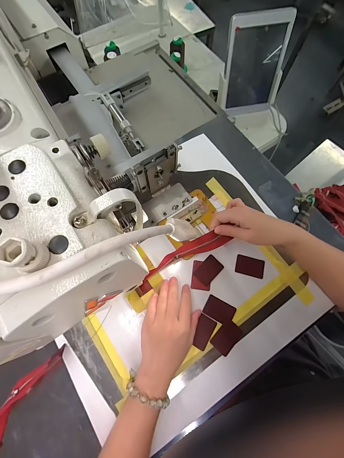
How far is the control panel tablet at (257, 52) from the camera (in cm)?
53.6
